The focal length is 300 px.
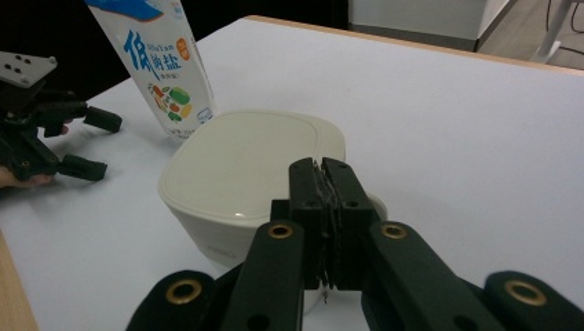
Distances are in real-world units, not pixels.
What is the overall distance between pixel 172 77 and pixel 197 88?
0.079 ft

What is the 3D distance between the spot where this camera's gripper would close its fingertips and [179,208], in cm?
6.7

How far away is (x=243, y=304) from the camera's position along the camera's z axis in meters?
0.05

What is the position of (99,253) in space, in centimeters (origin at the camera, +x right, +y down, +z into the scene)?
(-17.2, 7.9, 26.7)

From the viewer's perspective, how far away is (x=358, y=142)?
0.31 m

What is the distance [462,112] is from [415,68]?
0.334 feet

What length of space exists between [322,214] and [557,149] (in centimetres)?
28.8

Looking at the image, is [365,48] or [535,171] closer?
[535,171]

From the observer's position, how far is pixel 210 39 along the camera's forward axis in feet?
1.85

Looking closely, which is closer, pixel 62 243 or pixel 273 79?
pixel 62 243

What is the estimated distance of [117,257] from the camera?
0.26 meters

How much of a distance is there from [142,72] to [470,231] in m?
0.32

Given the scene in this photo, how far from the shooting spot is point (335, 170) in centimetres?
9.9

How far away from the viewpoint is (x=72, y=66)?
32.13 inches

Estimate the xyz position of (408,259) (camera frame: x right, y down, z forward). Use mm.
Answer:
(24, 19, 61)

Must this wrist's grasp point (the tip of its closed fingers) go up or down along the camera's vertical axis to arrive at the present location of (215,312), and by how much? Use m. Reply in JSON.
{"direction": "down", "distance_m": 0.021}

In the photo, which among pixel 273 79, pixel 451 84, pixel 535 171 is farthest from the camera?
pixel 273 79

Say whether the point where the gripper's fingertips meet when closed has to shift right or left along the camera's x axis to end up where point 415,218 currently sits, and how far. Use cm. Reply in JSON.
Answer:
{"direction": "right", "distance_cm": 8.9}

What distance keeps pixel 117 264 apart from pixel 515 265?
1.005 feet

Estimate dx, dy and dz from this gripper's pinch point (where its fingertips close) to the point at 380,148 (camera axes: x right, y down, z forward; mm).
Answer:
(80, -23, 184)

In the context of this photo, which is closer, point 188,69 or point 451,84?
point 188,69

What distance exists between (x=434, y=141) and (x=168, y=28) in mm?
265

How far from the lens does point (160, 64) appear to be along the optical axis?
0.27 m

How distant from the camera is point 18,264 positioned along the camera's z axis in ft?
0.90

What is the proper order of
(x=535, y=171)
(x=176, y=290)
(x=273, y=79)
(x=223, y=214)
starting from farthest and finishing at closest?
(x=273, y=79), (x=535, y=171), (x=223, y=214), (x=176, y=290)

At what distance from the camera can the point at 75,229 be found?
29.1cm

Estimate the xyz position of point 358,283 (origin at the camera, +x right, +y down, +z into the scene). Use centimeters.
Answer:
(1.8, 3.1, 7.8)
